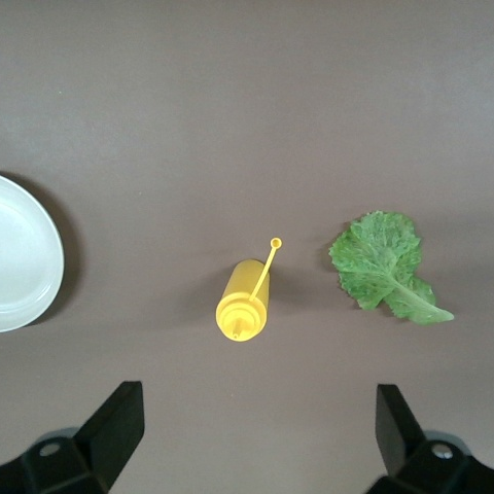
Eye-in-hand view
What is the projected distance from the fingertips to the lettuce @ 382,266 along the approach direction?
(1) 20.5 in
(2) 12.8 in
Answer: 2
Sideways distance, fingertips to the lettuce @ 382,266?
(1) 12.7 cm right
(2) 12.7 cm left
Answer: 1
